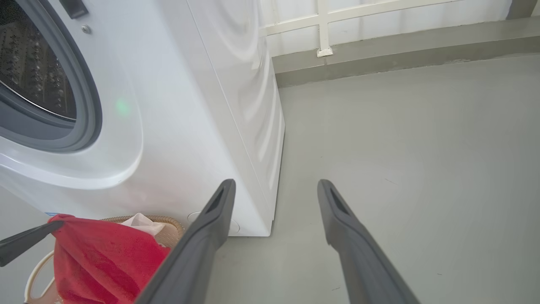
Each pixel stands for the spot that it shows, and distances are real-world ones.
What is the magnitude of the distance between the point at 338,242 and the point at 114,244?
373 millimetres

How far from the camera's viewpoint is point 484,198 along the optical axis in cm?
43.2

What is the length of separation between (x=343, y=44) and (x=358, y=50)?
0.130m

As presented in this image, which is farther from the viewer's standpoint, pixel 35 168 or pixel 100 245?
pixel 35 168

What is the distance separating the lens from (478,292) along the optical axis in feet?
1.067

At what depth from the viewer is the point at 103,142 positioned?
12.97 inches

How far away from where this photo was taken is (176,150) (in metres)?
0.289

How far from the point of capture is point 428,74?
0.838 m

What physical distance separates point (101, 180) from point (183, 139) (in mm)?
244

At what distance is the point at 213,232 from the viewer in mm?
82

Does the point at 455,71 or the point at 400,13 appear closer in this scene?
the point at 455,71

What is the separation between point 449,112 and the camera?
2.121ft

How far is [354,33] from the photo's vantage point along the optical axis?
103.2cm

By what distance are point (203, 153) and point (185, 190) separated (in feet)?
0.348

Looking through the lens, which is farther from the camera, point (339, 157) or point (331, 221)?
point (339, 157)

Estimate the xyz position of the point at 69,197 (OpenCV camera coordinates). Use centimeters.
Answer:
(-42.8, 6.5, 43.6)

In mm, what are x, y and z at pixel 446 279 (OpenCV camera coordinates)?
(314, 197, 351)

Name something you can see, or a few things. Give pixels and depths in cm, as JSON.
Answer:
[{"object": "grey seal", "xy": [90, 114], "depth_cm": 28.7}]
